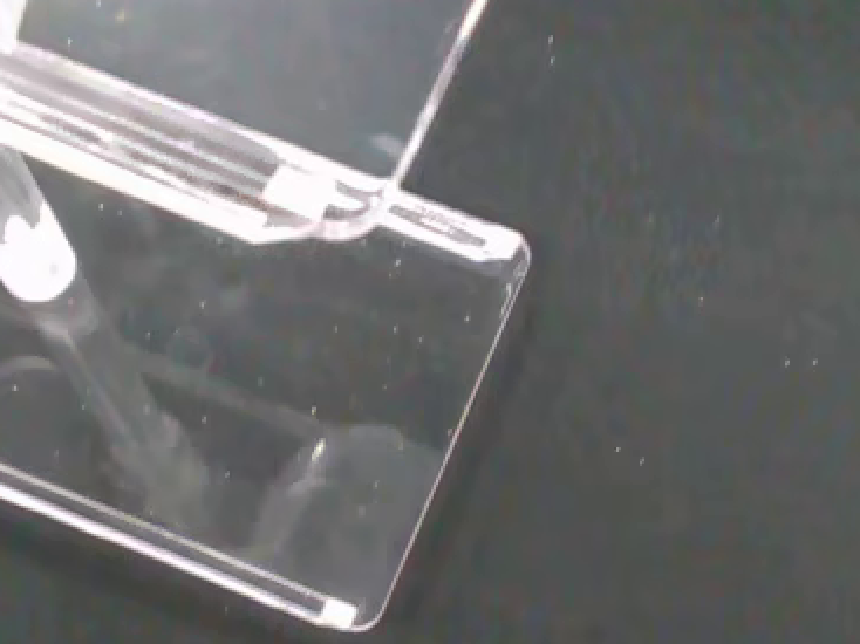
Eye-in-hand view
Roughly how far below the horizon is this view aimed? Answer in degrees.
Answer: 68°.
